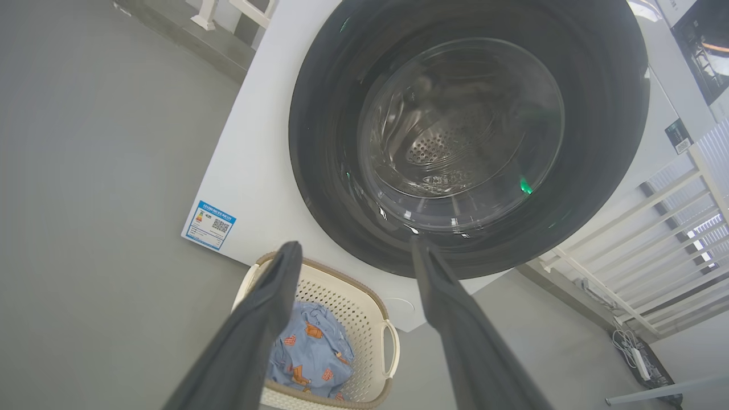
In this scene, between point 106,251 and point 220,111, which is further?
point 220,111

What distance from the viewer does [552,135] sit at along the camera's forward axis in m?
0.392

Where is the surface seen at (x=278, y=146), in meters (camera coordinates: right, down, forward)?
(-0.123, -0.077, 0.404)

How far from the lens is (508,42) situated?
0.326 meters

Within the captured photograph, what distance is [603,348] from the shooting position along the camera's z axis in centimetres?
163.9

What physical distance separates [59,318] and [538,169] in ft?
2.345

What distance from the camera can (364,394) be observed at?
1.508 ft

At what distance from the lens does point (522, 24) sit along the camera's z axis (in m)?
0.305

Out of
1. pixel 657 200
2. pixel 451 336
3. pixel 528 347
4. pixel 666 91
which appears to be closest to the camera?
pixel 451 336

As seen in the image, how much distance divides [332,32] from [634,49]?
34.4 cm

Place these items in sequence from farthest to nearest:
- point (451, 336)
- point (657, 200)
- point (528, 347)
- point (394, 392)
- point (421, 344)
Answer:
point (657, 200)
point (528, 347)
point (421, 344)
point (394, 392)
point (451, 336)

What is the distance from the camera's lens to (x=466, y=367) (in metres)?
0.065

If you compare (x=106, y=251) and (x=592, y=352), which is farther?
(x=592, y=352)

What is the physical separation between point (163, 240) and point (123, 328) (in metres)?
0.163

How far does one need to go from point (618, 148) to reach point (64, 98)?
100.7 cm

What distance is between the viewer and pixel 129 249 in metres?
0.468

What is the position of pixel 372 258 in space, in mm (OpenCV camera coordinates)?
(14, 103, 491)

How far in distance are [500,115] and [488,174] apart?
103 millimetres

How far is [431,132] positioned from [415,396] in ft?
1.885

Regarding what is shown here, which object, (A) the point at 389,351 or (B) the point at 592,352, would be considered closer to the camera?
(A) the point at 389,351

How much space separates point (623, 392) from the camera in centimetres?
138.5

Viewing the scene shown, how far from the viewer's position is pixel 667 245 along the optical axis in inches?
60.17

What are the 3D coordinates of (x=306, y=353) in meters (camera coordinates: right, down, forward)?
(-0.095, 0.254, 0.459)
